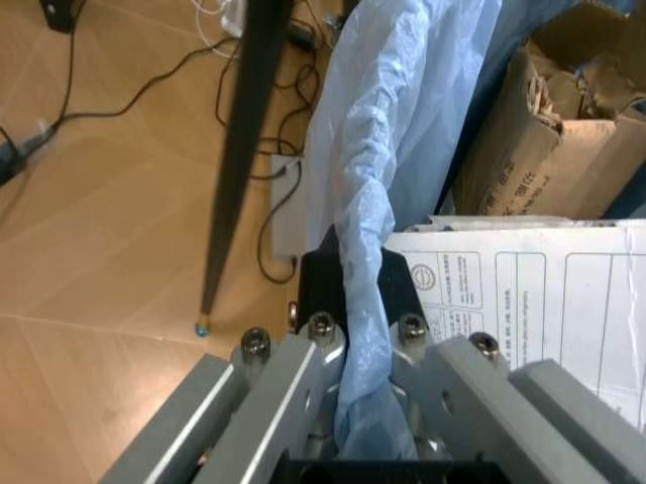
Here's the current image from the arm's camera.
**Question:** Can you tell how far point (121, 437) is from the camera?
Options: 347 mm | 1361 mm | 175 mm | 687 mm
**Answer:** 687 mm

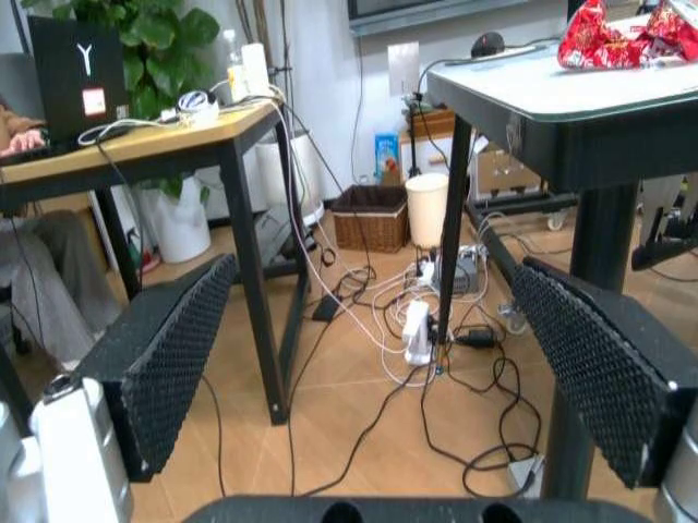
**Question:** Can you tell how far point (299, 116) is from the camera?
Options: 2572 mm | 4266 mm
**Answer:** 2572 mm

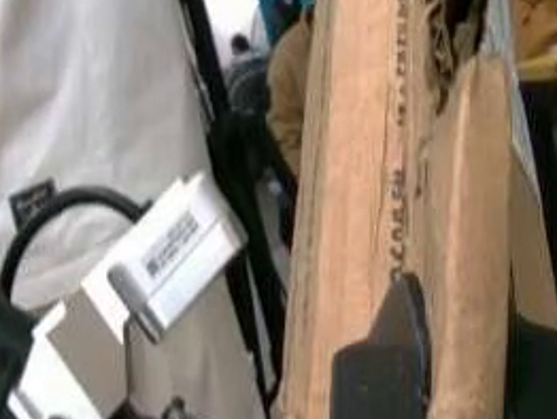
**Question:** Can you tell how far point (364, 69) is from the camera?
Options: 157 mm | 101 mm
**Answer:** 157 mm

